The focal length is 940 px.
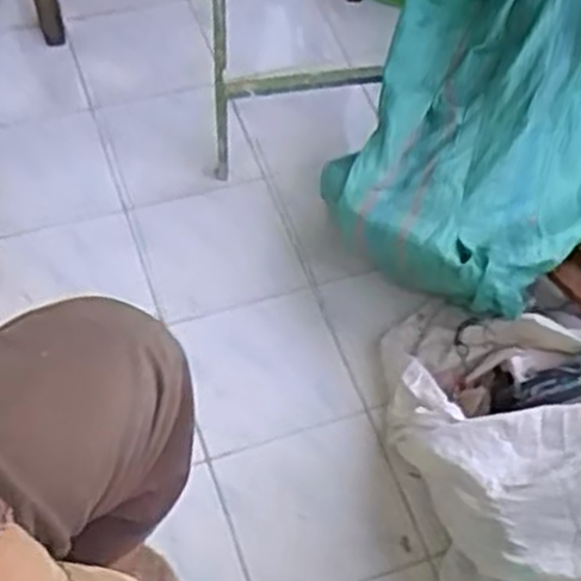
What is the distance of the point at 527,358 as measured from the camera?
62.07 inches

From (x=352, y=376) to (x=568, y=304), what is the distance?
1.309 ft

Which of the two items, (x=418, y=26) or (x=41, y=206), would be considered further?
(x=41, y=206)

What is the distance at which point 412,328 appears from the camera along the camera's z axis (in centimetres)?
170.2

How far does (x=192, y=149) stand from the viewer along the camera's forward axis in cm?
199.4

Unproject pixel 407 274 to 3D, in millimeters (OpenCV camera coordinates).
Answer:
(200, -26, 1604)

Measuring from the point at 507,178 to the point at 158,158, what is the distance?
0.743 meters

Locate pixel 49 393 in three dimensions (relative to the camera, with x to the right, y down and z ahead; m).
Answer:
(-0.126, 0.055, 0.509)

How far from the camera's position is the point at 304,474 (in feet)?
5.190

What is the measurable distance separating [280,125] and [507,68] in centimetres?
50.5

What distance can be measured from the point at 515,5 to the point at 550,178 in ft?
1.013

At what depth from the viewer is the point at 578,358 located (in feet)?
4.959

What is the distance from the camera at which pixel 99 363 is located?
53.6 cm

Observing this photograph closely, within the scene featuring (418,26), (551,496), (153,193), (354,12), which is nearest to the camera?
(551,496)

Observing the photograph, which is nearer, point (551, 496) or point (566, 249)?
point (551, 496)

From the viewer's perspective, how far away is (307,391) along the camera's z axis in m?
1.675

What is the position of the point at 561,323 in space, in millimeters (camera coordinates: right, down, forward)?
(464, 57, 1586)

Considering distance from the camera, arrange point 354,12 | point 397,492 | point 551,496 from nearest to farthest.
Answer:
1. point 551,496
2. point 397,492
3. point 354,12

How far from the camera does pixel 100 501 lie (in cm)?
53.8

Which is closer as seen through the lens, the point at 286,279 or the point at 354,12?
the point at 286,279

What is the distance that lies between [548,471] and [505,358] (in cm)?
29.0

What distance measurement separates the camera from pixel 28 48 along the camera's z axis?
2.203m

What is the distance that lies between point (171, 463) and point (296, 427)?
1044 millimetres
